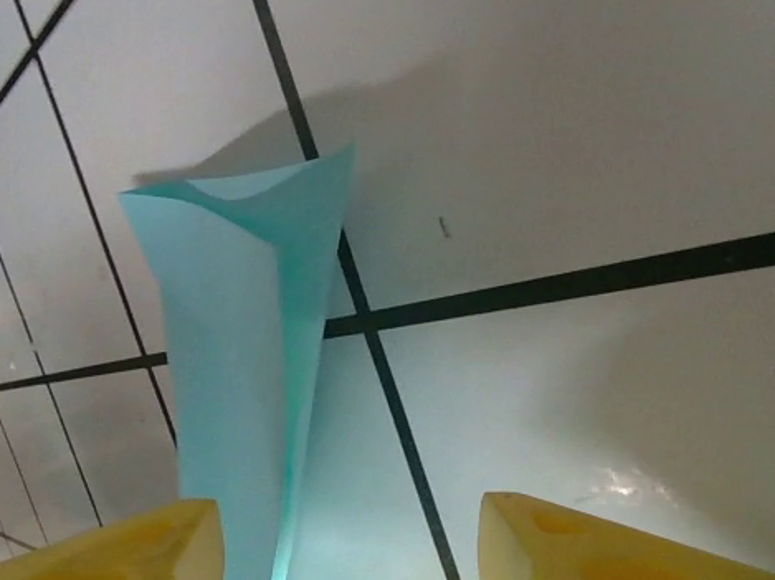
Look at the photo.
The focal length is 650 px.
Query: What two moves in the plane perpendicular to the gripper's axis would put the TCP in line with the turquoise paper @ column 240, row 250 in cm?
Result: 2.3 to the left and 1.6 up
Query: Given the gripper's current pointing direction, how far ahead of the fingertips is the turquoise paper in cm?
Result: 6.4
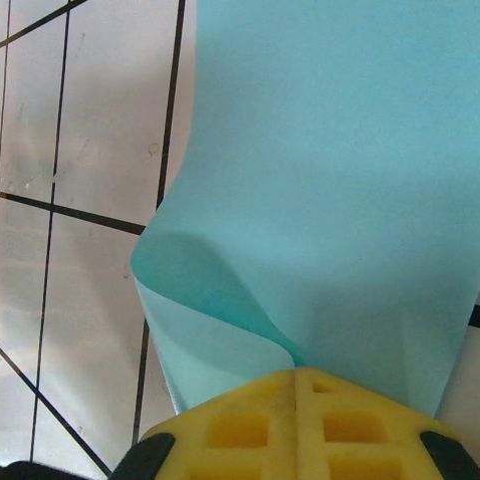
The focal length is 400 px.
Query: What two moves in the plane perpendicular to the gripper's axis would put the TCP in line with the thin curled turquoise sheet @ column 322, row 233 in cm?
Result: 0.6 to the right and 3.4 up
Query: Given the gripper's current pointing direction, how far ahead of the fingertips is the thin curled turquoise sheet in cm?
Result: 1.5
